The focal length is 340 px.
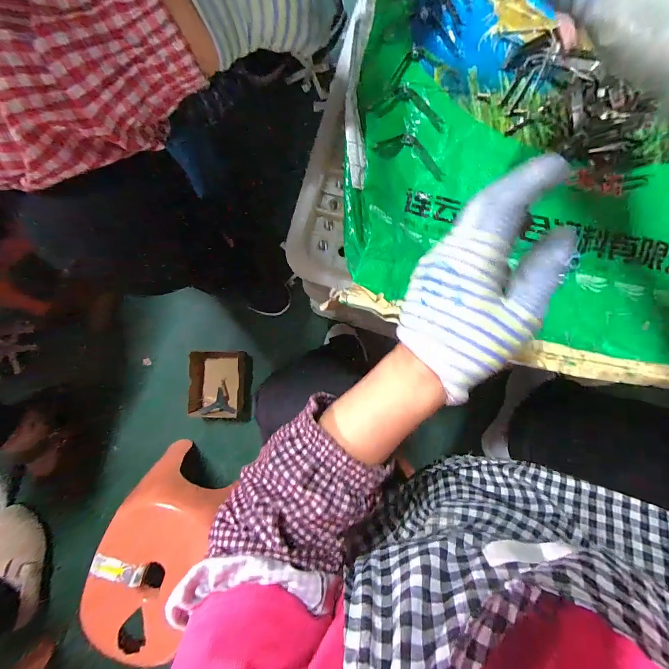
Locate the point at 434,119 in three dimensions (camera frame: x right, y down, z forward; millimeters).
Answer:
(99, -214, 338)

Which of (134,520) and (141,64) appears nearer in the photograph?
(141,64)

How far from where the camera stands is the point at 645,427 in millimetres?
452

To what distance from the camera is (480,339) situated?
0.188m

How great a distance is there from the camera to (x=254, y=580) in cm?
22.8

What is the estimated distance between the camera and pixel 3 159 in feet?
0.763

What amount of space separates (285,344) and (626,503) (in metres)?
0.590

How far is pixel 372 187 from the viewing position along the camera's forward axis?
31.3 cm

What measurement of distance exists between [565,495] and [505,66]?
1.615ft

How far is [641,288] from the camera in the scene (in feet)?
1.089

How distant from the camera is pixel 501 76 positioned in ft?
1.112

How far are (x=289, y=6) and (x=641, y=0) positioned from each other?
20.8 centimetres

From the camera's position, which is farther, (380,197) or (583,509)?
(583,509)

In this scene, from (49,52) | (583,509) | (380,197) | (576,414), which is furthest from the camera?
(576,414)

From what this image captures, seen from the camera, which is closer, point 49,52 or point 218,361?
point 49,52

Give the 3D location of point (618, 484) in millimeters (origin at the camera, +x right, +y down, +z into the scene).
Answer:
(382, 202, 457)

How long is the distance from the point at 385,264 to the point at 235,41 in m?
0.196

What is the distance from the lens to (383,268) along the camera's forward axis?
30.0 cm

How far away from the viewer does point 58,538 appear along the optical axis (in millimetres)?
740

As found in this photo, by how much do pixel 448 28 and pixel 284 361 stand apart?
58.7 cm

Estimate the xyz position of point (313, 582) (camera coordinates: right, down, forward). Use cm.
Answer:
(-1.5, 17.1, 23.3)

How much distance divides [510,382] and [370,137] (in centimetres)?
61.1

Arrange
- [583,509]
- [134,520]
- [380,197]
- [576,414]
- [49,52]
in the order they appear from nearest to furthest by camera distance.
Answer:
1. [49,52]
2. [380,197]
3. [583,509]
4. [576,414]
5. [134,520]
